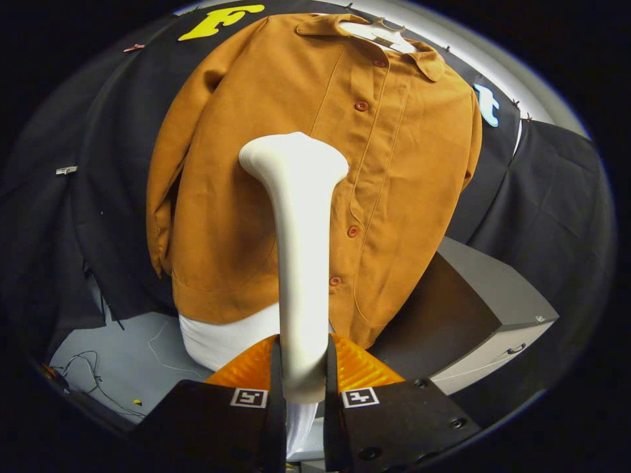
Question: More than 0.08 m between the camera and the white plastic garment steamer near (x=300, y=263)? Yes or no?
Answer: Yes.

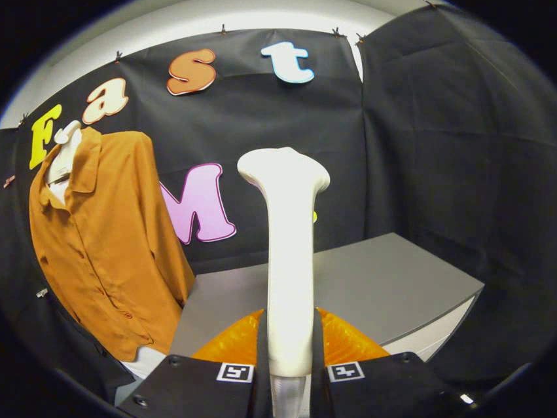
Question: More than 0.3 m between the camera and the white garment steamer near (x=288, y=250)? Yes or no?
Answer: No.

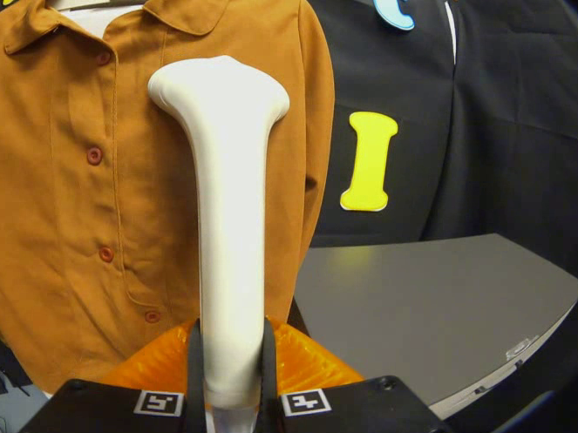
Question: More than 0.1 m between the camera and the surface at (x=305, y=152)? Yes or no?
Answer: Yes.

